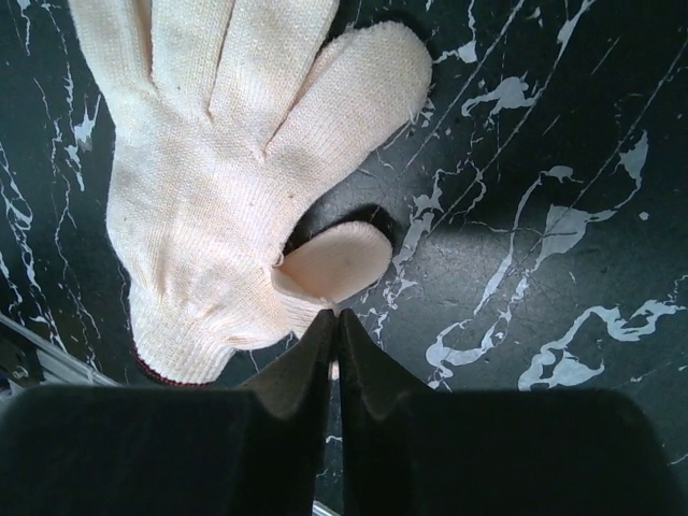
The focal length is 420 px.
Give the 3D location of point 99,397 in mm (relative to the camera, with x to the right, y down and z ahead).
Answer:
(-19, 11, 33)

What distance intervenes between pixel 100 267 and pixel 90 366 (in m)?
0.124

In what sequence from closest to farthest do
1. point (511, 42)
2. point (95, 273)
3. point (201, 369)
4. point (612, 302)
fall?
point (511, 42) < point (612, 302) < point (201, 369) < point (95, 273)

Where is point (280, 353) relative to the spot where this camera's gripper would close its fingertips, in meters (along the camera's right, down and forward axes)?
(-0.034, 0.031, 0.086)

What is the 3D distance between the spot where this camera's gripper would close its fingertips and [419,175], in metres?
0.059

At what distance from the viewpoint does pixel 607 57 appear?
0.116 m

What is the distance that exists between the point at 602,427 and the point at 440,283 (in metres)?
0.142

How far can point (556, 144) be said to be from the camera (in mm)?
131

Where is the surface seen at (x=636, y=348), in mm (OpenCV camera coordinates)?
(106, 31, 151)

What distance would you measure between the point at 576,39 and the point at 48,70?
229mm

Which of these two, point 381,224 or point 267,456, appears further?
point 381,224

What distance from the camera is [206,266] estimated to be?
192 millimetres

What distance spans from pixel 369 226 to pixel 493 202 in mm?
48

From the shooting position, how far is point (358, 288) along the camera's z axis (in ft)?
0.594

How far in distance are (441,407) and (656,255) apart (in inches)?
5.45

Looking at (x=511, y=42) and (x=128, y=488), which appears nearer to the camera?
(x=128, y=488)

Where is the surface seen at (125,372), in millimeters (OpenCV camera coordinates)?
(-169, 85, 323)

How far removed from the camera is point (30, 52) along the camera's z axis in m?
0.203

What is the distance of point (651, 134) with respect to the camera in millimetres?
120

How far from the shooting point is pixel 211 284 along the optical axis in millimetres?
196

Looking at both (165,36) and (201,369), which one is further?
(201,369)

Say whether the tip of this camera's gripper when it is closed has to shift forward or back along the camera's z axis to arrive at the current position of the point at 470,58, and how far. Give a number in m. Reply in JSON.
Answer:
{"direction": "back", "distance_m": 0.020}

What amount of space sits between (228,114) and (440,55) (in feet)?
0.256

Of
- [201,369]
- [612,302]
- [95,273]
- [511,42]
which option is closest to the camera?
[511,42]

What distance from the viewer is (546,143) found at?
132mm

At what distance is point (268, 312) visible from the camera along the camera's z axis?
19.4cm

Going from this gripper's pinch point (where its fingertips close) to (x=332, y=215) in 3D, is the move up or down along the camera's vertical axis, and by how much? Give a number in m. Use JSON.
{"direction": "up", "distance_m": 0.039}
